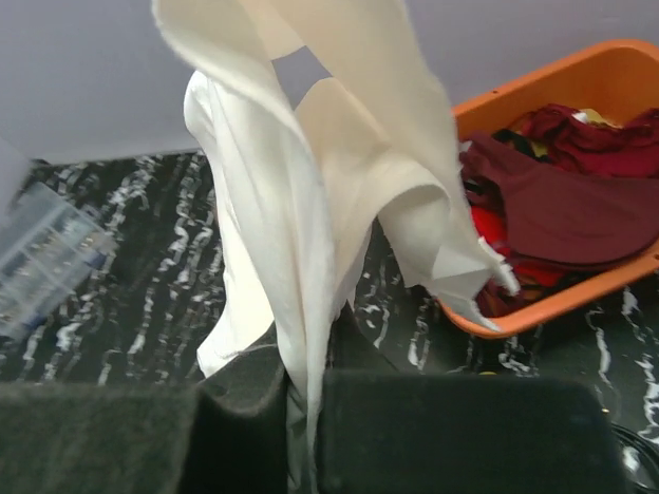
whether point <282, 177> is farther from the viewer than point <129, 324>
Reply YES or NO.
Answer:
NO
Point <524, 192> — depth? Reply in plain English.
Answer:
Depth: 46.7 cm.
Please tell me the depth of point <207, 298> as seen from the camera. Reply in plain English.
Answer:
The depth is 63.4 cm.
